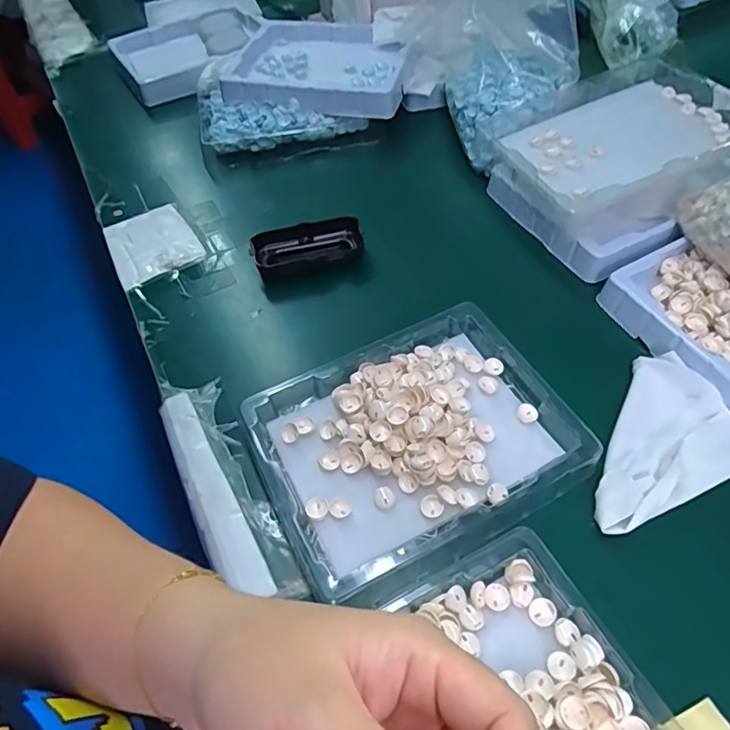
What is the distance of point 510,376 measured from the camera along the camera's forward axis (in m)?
0.44

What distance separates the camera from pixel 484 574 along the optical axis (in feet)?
1.10

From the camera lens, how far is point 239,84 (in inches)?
26.02

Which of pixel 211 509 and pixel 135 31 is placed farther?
pixel 135 31

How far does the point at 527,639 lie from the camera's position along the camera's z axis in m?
0.32

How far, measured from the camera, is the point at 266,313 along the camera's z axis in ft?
1.70

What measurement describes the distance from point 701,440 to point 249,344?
1.226 feet

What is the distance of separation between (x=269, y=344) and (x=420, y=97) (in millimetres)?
405

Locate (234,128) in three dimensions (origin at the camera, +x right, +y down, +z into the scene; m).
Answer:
(-0.157, -0.285, 0.655)

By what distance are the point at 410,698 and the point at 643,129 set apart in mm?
550

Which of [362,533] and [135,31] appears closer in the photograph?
[362,533]

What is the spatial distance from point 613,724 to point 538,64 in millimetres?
631

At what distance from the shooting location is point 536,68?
61.1 centimetres

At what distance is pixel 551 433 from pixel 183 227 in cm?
43.5

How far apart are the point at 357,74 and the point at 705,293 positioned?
46.4 cm

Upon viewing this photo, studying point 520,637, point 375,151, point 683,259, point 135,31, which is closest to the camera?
point 520,637

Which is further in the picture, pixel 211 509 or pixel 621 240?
pixel 621 240

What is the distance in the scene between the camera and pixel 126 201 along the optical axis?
24.97 inches

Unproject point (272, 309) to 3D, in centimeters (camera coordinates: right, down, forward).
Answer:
(-9.2, -5.5, 53.6)

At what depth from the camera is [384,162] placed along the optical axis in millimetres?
674

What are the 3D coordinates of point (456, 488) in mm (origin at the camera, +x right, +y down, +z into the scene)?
(64, 86, 379)

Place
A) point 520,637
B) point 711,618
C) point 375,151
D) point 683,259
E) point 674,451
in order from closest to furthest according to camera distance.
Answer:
point 520,637, point 711,618, point 674,451, point 683,259, point 375,151

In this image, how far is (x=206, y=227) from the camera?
23.38 inches
